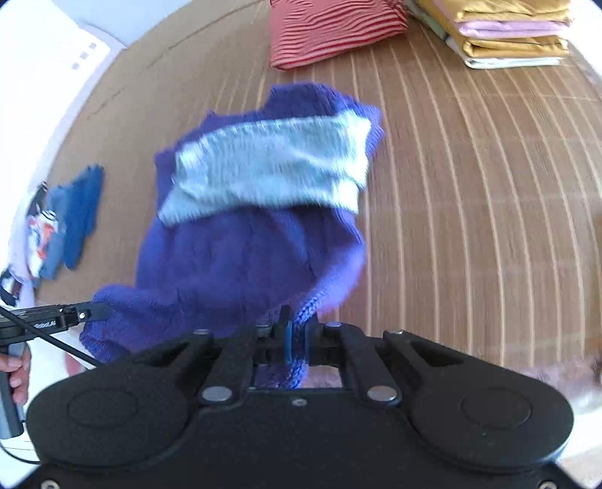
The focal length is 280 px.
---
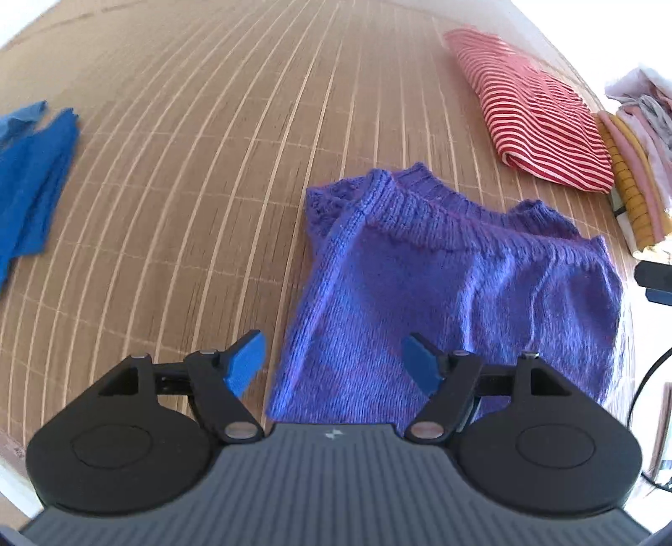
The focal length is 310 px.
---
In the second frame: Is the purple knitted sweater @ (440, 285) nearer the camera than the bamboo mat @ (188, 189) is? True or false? True.
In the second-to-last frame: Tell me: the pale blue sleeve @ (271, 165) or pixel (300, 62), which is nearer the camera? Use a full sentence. From the camera's viewpoint, the closer of the pale blue sleeve @ (271, 165) and pixel (300, 62) is the pale blue sleeve @ (271, 165).
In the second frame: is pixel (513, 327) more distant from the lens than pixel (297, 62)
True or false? False.
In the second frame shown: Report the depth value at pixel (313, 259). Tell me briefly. Pixel (313, 259) appears at a camera distance of 22 cm.
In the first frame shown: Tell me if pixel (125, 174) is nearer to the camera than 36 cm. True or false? False.
